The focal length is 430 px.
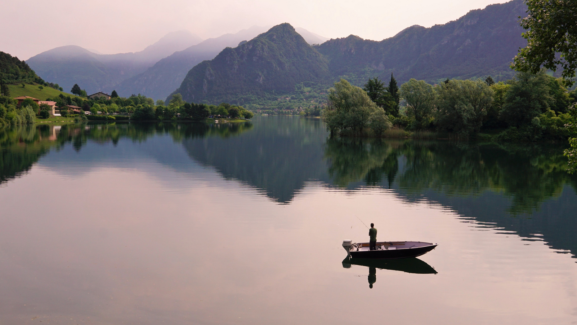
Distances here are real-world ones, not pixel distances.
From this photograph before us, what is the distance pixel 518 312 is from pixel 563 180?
1726 inches

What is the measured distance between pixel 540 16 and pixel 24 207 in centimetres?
4110

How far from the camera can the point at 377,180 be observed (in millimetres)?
55112

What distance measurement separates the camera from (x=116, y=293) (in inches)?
822

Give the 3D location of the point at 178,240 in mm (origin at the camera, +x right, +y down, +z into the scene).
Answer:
(-7458, 5294, 29808)

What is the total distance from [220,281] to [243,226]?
11059mm

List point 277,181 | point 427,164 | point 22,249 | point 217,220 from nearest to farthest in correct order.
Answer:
point 22,249
point 217,220
point 277,181
point 427,164

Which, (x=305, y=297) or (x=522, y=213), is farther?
(x=522, y=213)

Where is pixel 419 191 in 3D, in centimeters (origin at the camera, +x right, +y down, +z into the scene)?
(1477, 324, 4771)

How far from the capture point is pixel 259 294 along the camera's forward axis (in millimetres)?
20768

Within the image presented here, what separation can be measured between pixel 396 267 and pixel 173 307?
1272cm

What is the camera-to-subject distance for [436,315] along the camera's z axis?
18710 mm

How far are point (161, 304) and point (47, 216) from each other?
2164 cm

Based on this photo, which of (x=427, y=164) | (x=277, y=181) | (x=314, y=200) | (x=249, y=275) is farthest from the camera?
(x=427, y=164)

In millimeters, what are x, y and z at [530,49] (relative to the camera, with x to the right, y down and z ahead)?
(8926, -4154, 15487)

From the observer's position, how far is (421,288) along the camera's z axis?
21.8 metres

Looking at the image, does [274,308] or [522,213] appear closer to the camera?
[274,308]

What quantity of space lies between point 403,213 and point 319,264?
1527 centimetres

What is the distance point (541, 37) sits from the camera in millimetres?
15068

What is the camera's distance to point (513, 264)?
25.0 m

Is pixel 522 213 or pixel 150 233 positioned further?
pixel 522 213

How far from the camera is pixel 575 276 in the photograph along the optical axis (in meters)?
23.0

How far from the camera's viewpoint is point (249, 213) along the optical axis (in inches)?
1480
